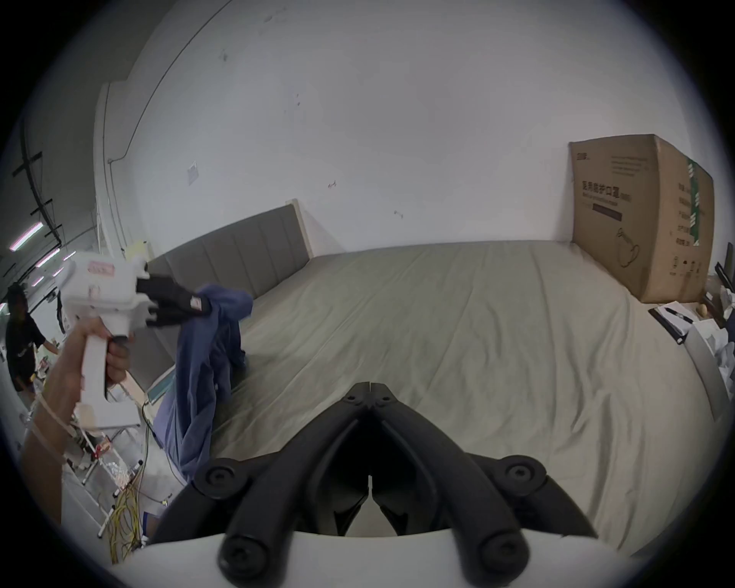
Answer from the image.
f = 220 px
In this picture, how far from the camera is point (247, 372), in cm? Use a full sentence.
In camera coordinates, point (247, 372) has a depth of 46.0 cm.
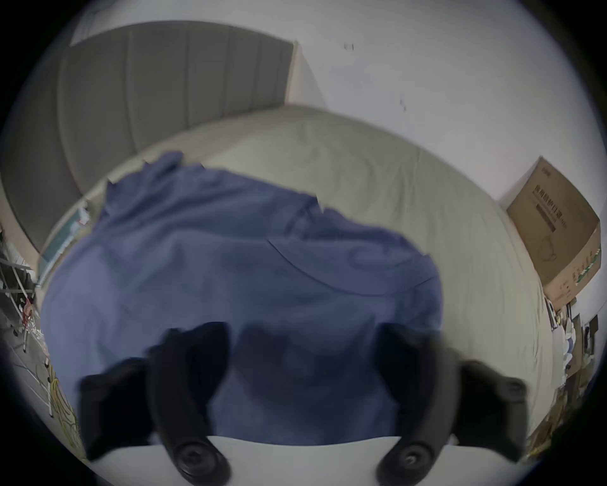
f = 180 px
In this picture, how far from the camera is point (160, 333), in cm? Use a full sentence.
In camera coordinates, point (160, 333) has a depth of 9.9 cm.
